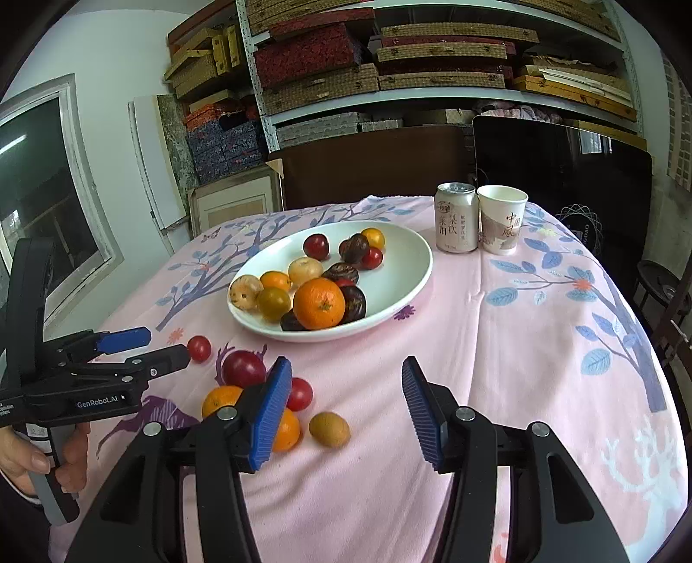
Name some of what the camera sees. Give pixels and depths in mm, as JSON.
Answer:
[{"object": "paper cup", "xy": [502, 219], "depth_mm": 288}, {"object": "drink can", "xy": [456, 217], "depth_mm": 316}, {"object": "dark red plum", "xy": [243, 368], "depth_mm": 207}, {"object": "white plate", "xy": [407, 256], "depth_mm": 334}, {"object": "red tomato", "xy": [199, 347], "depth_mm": 254}, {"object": "small brown fruit", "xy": [329, 429], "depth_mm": 164}]

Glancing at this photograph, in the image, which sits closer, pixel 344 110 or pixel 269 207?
pixel 344 110

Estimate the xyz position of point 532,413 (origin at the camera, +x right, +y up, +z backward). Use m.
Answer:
(0.136, -0.087, -0.147)

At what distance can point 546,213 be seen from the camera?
0.39 m

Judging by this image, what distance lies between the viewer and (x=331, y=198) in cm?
115.4

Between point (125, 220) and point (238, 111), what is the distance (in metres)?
0.91

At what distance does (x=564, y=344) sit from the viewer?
0.18 metres

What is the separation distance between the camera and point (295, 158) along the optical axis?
110.2 centimetres

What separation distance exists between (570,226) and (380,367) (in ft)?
3.69

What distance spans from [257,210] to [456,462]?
4.333 ft

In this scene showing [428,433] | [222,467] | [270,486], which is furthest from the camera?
[270,486]

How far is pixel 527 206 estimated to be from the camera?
42.4 centimetres

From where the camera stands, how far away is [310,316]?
0.21 m

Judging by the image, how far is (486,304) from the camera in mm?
256

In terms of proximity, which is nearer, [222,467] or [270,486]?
[222,467]

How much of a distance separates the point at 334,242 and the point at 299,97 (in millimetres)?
953

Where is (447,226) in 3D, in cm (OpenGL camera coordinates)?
(13.4, 9.2, -33.2)

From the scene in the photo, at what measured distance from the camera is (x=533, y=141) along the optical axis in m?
0.69
